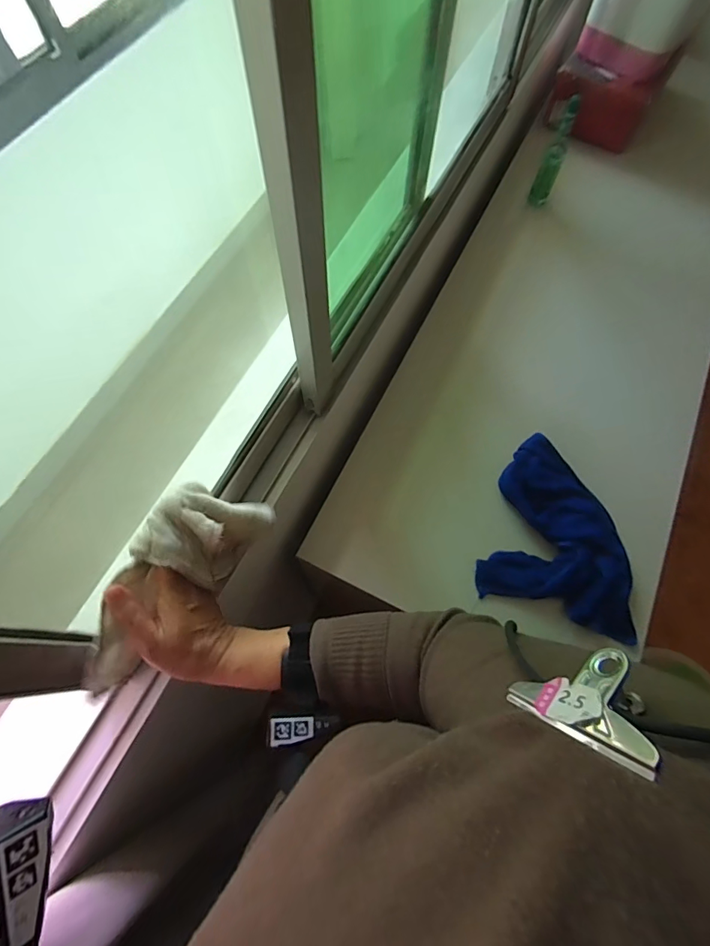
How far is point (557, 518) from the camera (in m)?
0.617
